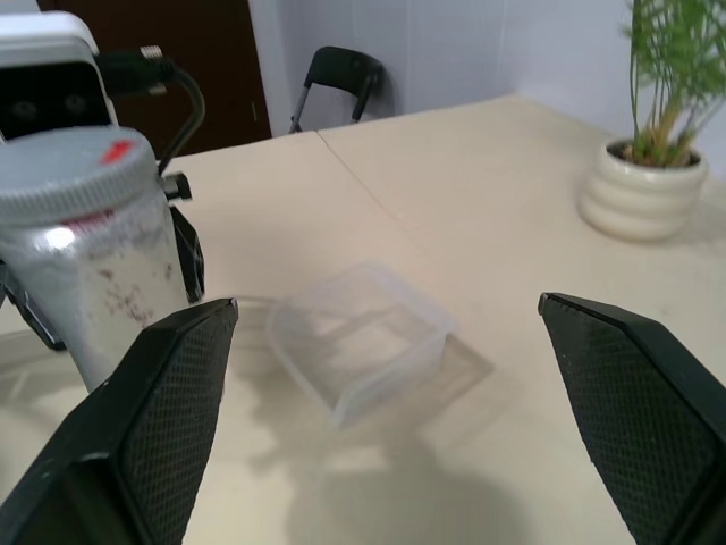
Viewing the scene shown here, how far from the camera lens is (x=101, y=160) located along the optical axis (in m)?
0.121

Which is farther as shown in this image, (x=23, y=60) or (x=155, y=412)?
(x=23, y=60)

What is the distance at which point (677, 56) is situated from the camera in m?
0.402

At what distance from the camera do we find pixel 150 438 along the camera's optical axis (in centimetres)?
6.1

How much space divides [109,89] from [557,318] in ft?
0.586

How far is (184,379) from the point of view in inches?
2.86

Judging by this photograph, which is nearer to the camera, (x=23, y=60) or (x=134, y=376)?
(x=134, y=376)

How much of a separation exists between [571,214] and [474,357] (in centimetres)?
26.5

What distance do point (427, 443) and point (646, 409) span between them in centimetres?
24.5

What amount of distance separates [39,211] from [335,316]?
0.294m

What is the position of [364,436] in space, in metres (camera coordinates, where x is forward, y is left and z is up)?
(0.300, -0.006, -0.111)

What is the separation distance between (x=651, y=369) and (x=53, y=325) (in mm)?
146

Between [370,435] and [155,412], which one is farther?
[370,435]

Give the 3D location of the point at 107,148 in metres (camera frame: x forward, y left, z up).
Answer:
(0.131, 0.074, 0.036)

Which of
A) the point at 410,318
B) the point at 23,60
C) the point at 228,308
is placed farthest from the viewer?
the point at 410,318

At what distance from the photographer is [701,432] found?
0.188ft

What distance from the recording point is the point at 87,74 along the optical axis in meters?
0.159

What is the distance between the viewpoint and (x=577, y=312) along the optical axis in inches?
3.46

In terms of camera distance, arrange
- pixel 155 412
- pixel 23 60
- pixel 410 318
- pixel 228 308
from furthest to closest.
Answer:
pixel 410 318 → pixel 23 60 → pixel 228 308 → pixel 155 412

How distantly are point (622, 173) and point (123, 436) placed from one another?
0.528 metres

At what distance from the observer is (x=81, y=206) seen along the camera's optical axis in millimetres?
112

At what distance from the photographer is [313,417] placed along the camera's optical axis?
0.314 meters

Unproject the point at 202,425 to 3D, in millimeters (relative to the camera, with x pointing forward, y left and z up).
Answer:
(80, 28, -28)
